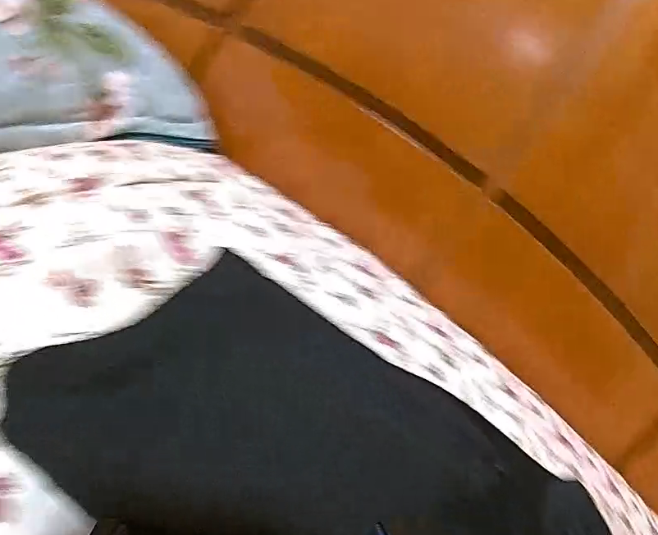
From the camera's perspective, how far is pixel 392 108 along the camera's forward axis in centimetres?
59.5

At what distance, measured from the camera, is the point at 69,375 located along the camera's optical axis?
0.172 m

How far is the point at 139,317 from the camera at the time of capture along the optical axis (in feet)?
0.741

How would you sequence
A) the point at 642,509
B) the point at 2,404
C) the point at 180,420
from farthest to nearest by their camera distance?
1. the point at 642,509
2. the point at 180,420
3. the point at 2,404

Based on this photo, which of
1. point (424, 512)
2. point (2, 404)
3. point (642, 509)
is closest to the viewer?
point (2, 404)

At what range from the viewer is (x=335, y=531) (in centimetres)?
18.1

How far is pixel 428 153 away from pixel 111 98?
0.359 meters

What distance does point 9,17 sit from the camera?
33.9cm

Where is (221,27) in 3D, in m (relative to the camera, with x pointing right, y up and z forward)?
(-0.126, 0.329, 0.615)

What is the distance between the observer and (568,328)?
1.950 feet

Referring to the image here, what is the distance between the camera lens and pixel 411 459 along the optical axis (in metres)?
0.247

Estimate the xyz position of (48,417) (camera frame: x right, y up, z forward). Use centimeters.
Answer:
(-9.8, -4.9, 15.2)

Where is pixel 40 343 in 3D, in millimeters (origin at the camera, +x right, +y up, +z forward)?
(-117, -27, 181)

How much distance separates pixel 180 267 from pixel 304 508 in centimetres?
17.8

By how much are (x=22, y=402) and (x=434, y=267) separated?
0.532 meters

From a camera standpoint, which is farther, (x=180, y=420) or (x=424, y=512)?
(x=424, y=512)

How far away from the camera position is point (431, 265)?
0.624 meters

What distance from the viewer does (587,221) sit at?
56.6cm

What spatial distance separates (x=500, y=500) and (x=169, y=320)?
0.715 feet

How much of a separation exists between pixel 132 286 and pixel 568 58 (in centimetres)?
55.4

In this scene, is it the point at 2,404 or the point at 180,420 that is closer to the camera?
the point at 2,404

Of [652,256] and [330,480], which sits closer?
[330,480]

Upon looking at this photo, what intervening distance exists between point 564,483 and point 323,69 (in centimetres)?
51.8
